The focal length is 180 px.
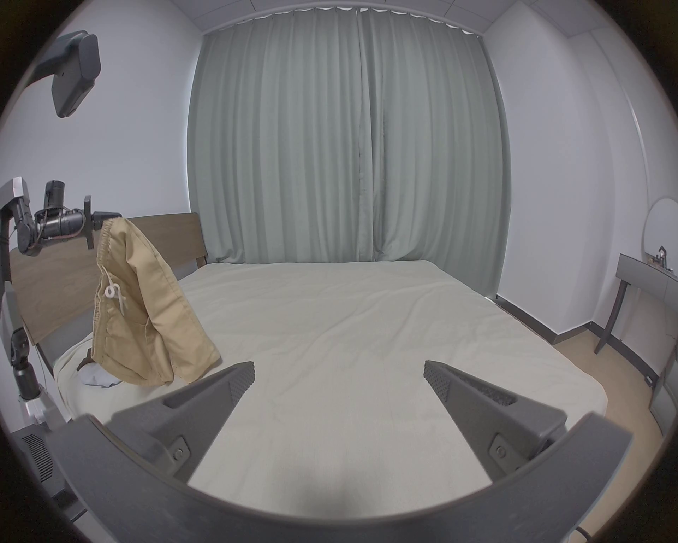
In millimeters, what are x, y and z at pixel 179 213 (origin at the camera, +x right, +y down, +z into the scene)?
(-1338, -492, 1197)

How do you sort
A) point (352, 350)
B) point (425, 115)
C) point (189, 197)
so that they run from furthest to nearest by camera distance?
point (189, 197) > point (425, 115) > point (352, 350)

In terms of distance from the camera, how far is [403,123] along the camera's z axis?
1109 mm

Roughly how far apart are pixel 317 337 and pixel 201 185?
1575 mm

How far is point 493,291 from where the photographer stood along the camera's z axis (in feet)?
4.736

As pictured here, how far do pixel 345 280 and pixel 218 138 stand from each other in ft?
5.043

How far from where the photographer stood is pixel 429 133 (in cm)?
110.7

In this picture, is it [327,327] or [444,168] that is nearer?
[327,327]

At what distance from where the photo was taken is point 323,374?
16.58 inches

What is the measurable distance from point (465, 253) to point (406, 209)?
2.191ft

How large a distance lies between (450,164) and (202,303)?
6.247ft

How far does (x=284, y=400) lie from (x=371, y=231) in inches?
49.03

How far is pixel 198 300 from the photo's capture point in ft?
2.607

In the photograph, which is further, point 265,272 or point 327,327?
point 265,272

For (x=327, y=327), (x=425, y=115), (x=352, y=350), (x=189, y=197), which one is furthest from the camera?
(x=189, y=197)

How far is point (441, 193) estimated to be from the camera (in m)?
1.257

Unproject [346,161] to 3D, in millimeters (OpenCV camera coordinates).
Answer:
(59, -836, 1256)

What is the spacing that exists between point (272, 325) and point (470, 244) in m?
1.619

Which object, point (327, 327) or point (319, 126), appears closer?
point (327, 327)

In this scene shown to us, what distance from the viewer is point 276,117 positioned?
1.136 metres

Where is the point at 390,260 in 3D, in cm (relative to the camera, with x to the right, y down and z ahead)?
(42.1, -9.6, 144.3)

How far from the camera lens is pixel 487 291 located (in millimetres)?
1461

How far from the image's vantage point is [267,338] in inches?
21.88
